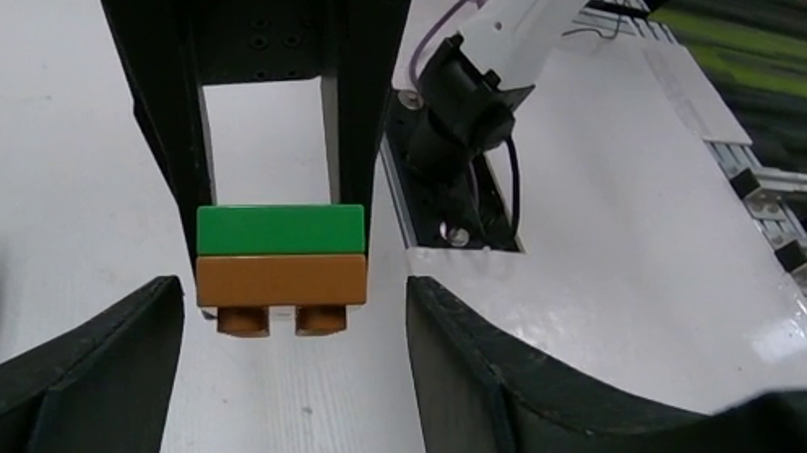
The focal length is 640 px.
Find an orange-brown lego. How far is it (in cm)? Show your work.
Pixel: (280, 280)
Edge pixels: (197, 281), (366, 281)
Size in the image = 366 − 197 = 169 px
True size ≈ 3.2 cm
Distance = focal length × true size / size in the image = 640 × 3.2 / 169 = 12.1 cm
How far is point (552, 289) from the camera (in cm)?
60.4
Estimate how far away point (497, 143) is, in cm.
57.0
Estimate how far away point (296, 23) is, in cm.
18.0
